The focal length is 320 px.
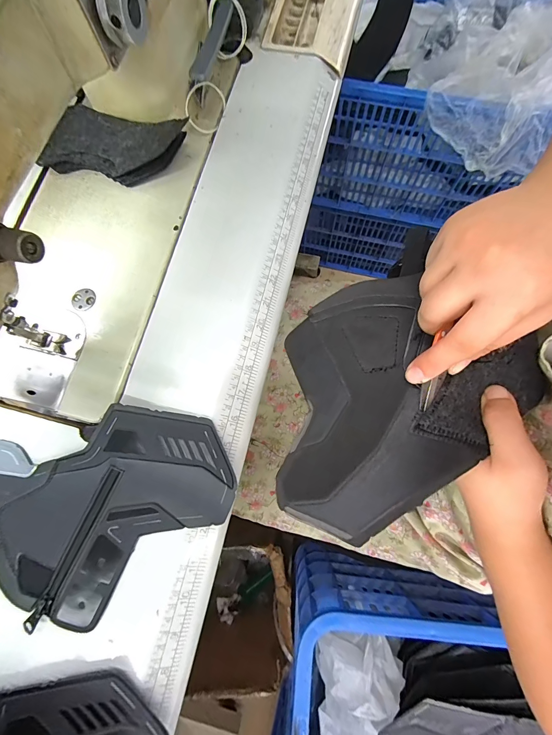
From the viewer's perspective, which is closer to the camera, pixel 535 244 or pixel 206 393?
pixel 535 244

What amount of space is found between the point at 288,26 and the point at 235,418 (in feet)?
1.678

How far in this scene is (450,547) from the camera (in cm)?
36.4

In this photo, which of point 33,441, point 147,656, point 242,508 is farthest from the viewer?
point 242,508

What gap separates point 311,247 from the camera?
1040mm

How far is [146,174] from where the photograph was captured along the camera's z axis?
351mm

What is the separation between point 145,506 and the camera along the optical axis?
0.908 ft

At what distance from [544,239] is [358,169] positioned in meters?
0.685

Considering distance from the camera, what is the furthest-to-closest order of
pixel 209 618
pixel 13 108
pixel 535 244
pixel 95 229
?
pixel 209 618, pixel 95 229, pixel 13 108, pixel 535 244

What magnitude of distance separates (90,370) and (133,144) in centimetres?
23.9

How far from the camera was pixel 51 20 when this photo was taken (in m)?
0.212

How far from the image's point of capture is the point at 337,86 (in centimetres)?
40.9

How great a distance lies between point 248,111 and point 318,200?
50.5cm

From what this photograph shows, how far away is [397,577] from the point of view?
1.641ft

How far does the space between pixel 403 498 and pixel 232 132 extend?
1.340 feet

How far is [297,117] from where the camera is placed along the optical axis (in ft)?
1.228

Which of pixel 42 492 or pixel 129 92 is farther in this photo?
pixel 129 92

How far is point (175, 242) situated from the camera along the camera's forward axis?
0.342 m

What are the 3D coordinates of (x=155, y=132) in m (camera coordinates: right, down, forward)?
(-0.125, -0.242, 0.331)

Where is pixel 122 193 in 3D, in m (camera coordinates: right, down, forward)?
(-0.169, -0.193, 0.355)

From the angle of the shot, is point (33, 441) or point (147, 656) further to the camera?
point (33, 441)

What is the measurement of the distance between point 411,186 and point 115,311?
0.718 metres

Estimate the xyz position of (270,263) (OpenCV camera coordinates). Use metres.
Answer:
(-0.006, -0.109, 0.337)
